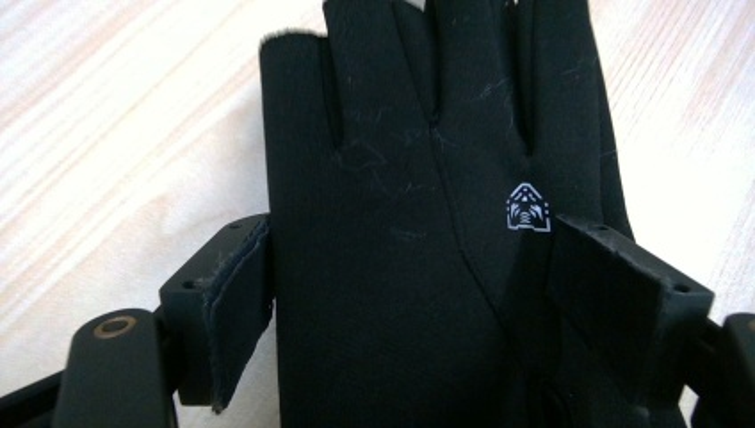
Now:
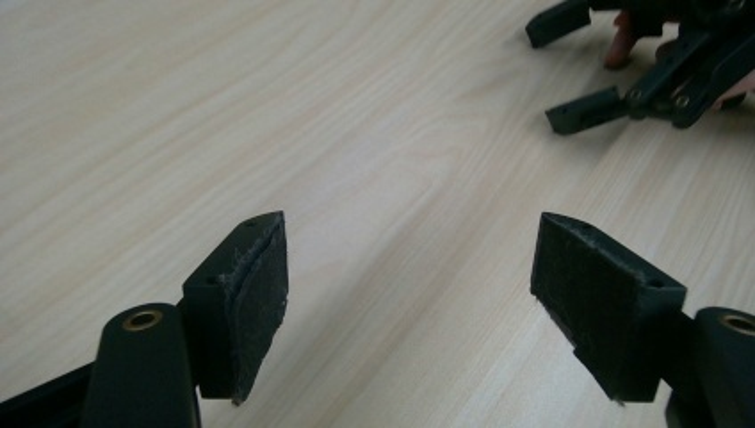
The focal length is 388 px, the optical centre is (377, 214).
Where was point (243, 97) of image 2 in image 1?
out of view
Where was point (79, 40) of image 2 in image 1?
out of view
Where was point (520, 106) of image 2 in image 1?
out of view
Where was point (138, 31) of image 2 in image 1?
out of view
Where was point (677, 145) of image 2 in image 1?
out of view
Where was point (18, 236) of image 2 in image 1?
out of view
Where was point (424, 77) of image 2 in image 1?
out of view
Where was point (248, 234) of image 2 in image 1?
on the gripper
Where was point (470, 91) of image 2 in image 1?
out of view
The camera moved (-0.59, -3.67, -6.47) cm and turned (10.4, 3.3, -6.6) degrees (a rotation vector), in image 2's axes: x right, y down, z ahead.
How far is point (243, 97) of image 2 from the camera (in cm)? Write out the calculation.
Match in image 1: out of view, so can't triangulate
Depth ~ 23.9 cm
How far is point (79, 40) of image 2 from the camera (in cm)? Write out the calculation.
Match in image 1: out of view, so can't triangulate
Depth ~ 24.5 cm
